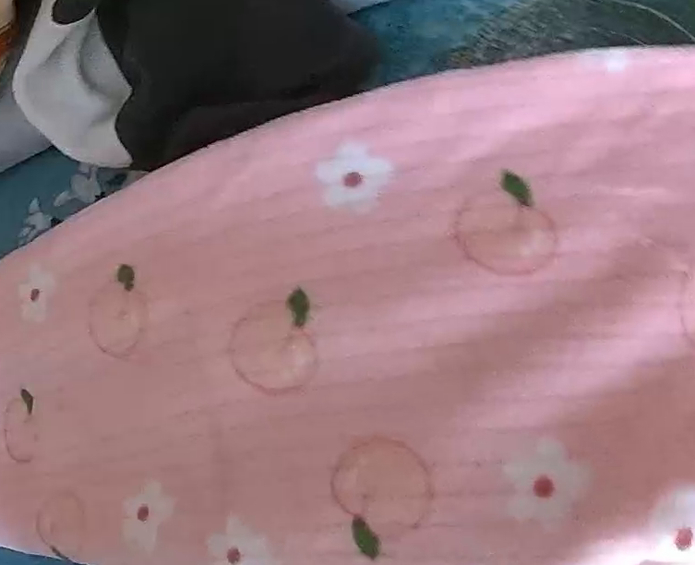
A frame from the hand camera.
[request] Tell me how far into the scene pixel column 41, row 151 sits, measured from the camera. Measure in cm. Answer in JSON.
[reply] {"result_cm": 37}
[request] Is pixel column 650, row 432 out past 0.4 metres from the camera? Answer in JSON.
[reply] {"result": false}
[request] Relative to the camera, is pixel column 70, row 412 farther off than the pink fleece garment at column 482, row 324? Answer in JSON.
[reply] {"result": true}
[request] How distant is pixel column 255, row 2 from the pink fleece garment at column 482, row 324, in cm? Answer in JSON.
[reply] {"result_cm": 19}
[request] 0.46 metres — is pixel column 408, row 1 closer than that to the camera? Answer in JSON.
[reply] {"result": true}
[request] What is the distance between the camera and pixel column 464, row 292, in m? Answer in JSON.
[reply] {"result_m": 0.23}
